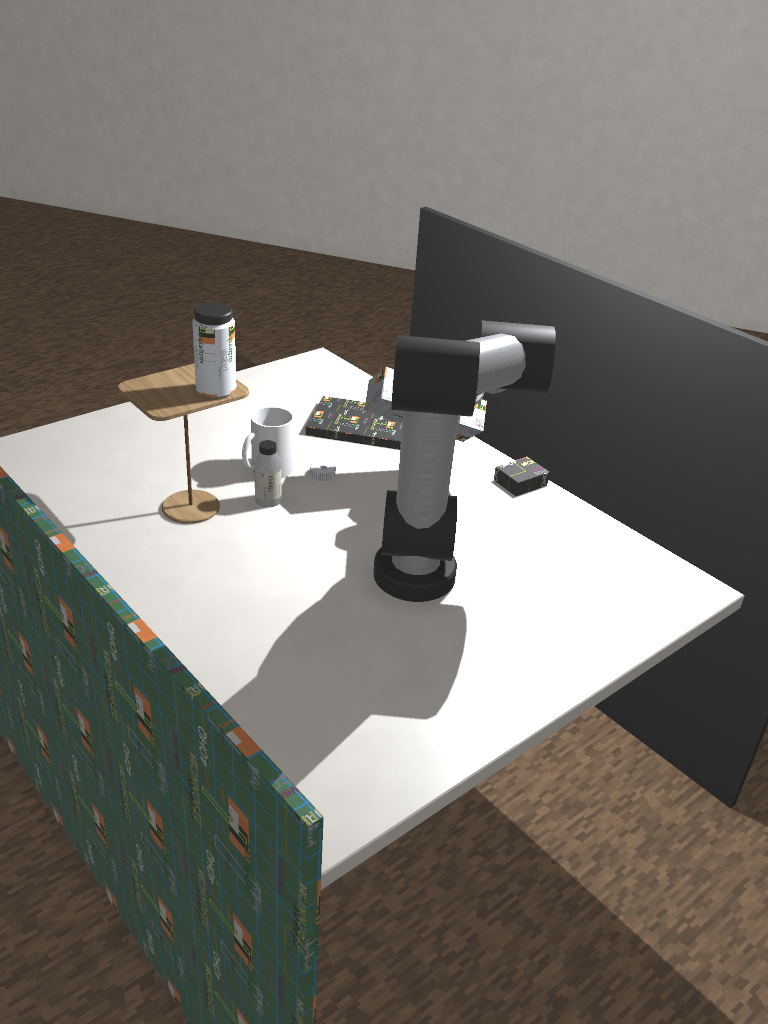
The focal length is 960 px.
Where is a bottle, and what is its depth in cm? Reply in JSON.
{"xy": [267, 475], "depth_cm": 167.6}
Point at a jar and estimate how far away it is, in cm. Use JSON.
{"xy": [214, 349], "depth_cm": 148.8}
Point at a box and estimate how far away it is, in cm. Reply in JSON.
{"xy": [521, 476], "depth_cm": 179.4}
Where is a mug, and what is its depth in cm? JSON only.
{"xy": [274, 431], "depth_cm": 173.5}
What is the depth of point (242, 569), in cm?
156.0
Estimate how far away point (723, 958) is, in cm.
185.2
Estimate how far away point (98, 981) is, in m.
1.739
